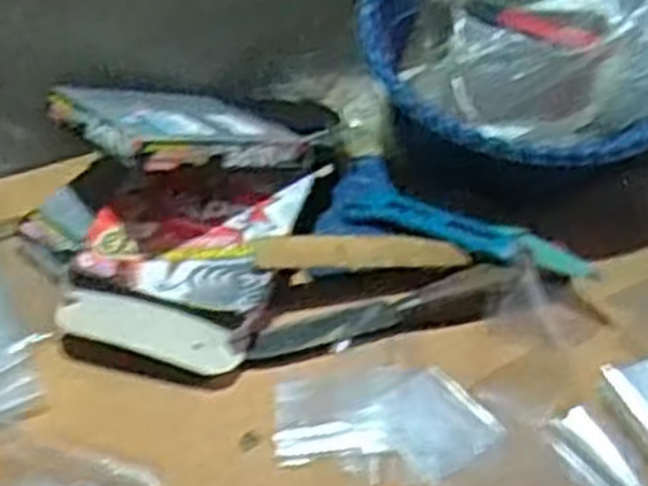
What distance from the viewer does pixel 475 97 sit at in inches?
31.48

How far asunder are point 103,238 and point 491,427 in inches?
11.55

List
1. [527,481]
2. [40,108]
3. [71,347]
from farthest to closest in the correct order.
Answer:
[40,108] > [71,347] > [527,481]

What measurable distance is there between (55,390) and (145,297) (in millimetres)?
88

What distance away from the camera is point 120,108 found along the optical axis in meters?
0.688

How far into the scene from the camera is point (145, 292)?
2.177ft

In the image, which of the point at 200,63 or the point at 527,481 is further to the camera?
the point at 200,63

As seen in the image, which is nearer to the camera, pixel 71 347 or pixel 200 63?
pixel 71 347

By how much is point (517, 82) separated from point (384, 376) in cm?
27.9

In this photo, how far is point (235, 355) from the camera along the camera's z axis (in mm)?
656

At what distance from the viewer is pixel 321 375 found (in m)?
0.638

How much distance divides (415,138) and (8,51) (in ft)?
1.060

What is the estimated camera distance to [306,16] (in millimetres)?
760

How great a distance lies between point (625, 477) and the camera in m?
0.583

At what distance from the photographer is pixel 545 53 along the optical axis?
0.779 metres

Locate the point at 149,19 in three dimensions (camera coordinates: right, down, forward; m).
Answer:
(-0.128, -0.162, 0.717)

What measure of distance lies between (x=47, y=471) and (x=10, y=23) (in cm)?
32.1

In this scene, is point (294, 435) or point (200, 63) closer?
point (294, 435)

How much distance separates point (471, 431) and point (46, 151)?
39.5 cm

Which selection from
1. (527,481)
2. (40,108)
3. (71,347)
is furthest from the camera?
(40,108)

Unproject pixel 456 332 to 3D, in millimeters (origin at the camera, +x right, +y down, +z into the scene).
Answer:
(89, 62, 670)

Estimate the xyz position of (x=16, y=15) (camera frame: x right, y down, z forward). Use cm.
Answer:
(-21.9, -16.1, 69.1)

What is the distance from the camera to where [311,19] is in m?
0.762
